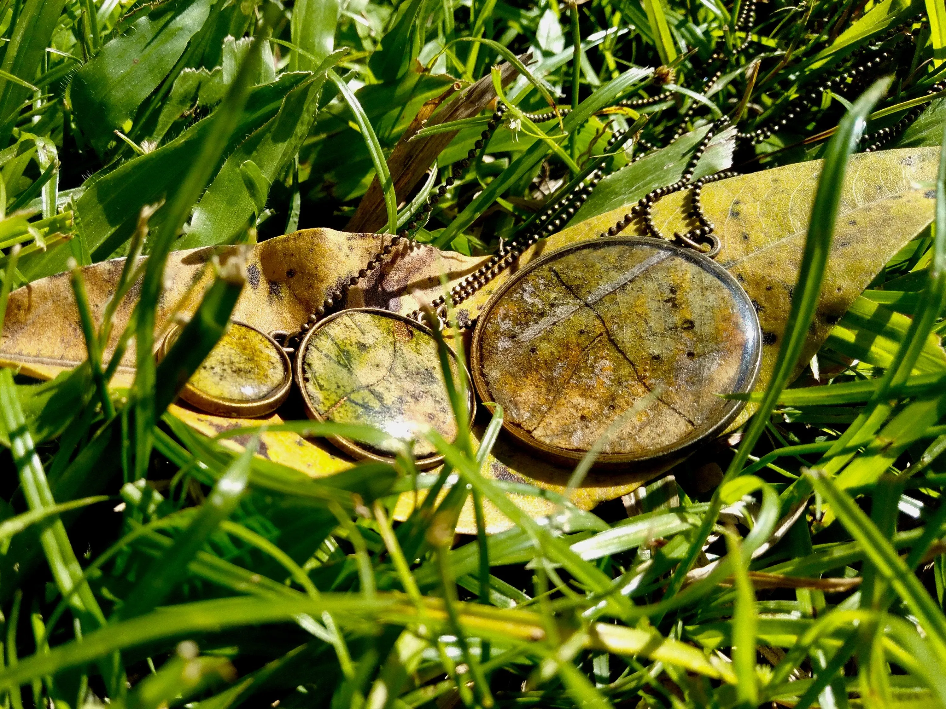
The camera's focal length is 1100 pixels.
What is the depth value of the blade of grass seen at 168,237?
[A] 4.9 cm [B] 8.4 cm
B
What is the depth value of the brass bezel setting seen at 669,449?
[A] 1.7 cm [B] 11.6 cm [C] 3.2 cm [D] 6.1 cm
B
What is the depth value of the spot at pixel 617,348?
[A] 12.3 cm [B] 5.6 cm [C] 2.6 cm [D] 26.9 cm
A
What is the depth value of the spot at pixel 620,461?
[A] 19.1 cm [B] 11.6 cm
B
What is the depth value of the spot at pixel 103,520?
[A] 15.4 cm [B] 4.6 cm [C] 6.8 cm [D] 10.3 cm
D
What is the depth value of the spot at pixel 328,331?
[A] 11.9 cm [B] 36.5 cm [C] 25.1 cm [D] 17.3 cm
A
